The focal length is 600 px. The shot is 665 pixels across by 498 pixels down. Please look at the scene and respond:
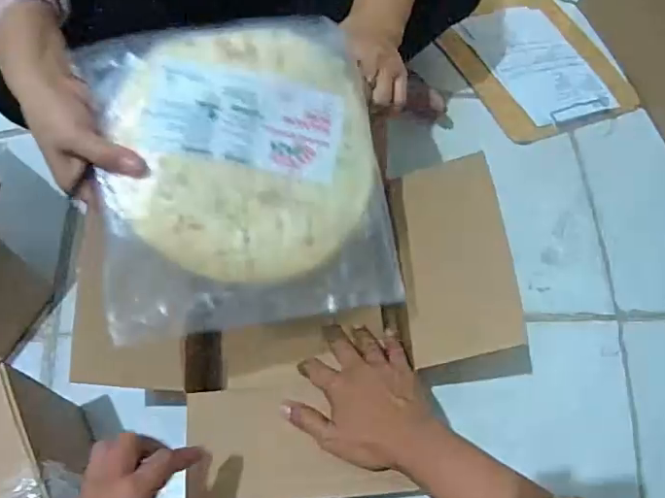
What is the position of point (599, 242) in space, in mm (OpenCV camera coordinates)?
(311, -17, 651)

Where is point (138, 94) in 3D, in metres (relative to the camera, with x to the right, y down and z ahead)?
(-0.133, -0.113, 0.399)

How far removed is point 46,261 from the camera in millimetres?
640

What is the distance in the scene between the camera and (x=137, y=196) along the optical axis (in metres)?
0.397

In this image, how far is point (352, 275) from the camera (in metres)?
0.461

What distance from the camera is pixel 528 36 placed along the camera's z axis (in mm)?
799

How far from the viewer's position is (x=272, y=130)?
42.7 cm

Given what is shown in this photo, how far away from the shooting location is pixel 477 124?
726 millimetres

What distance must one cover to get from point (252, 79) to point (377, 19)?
19.3 cm

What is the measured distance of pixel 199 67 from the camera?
1.358 feet

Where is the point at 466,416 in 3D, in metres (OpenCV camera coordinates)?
(0.134, 0.161, 0.564)

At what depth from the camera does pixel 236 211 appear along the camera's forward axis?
1.381ft

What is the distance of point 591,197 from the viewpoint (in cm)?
68.8
